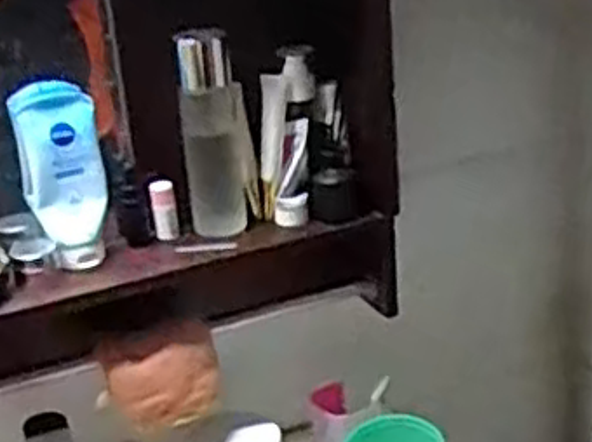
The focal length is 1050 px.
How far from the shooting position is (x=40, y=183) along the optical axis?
3.279ft

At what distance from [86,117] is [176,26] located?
124mm

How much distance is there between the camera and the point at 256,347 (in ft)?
3.627

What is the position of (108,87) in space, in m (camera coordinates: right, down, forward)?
(-0.181, -0.129, 1.017)

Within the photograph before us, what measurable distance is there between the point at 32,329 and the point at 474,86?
0.562 meters

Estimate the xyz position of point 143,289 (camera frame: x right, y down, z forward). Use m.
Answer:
(-0.151, 0.068, 1.035)

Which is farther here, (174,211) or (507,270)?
(507,270)

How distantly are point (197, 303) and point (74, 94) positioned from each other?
0.238 metres

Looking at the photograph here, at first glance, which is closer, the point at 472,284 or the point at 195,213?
the point at 195,213

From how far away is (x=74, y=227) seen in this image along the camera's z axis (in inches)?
39.89

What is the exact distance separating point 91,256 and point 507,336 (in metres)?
0.528

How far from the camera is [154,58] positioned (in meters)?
1.020

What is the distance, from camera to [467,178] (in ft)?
4.031

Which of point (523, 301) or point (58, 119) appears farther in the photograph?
point (523, 301)

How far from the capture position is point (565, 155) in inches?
50.04

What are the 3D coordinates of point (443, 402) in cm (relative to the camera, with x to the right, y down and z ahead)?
(17.3, 21.4, 123.2)

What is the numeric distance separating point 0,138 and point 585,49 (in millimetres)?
681

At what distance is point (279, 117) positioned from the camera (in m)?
1.066

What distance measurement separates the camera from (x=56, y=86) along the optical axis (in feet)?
3.284

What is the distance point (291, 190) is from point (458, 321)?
300mm

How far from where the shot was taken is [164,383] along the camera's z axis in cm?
104.4
